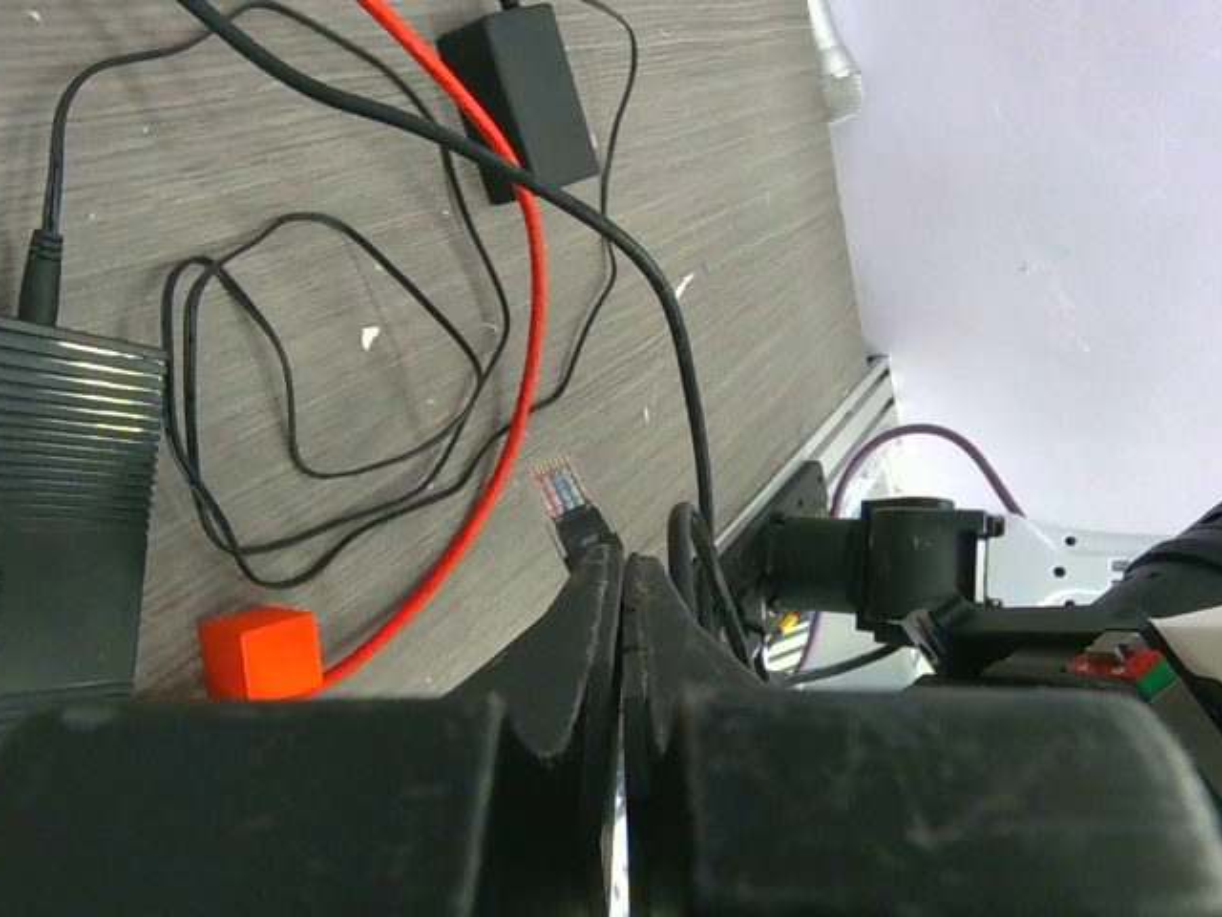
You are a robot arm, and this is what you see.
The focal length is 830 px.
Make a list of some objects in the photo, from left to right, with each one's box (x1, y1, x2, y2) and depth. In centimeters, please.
- thin black cable: [17, 0, 508, 327], 20.7 cm
- orange cube: [197, 608, 323, 701], 24.6 cm
- black power adapter: [437, 4, 600, 204], 33.1 cm

